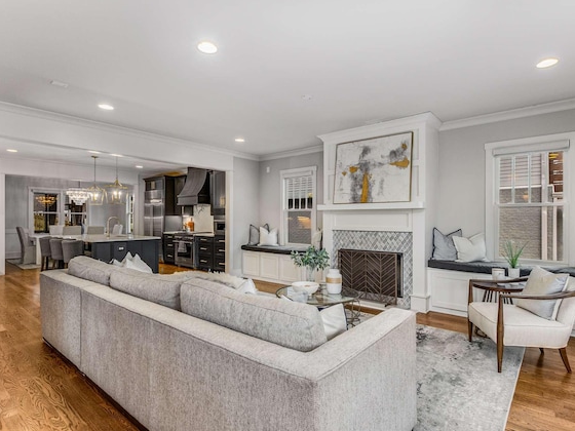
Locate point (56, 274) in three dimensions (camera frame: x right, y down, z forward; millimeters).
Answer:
(-2120, 544, 3113)

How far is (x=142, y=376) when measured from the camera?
1898mm

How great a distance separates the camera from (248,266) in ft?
22.6

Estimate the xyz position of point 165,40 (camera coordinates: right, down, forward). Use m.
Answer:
(-0.93, -1.34, 2.57)

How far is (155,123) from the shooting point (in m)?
4.85

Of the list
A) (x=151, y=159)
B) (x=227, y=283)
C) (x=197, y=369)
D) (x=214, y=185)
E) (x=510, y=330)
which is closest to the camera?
(x=197, y=369)

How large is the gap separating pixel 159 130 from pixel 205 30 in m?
3.16

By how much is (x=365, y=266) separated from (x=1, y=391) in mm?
4077

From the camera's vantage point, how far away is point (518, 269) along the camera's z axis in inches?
143

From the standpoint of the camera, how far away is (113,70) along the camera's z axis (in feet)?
10.2

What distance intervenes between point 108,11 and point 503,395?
3.77 meters

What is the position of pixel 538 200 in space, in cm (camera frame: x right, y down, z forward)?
(314, -19, 414)

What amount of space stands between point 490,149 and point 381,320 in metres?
3.68

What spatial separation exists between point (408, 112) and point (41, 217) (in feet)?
33.8

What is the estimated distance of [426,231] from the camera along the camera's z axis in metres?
4.42

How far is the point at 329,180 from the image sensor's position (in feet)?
17.3

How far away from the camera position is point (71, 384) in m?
2.53

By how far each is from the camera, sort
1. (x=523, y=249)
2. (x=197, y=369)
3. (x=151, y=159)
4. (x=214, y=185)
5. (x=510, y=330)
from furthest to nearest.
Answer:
(x=214, y=185) → (x=151, y=159) → (x=523, y=249) → (x=510, y=330) → (x=197, y=369)

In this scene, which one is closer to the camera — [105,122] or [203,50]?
[203,50]

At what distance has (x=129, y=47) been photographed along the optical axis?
2.69m

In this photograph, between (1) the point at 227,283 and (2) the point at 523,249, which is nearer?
(1) the point at 227,283

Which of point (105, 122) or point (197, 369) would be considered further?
point (105, 122)

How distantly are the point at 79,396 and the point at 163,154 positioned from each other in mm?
4054
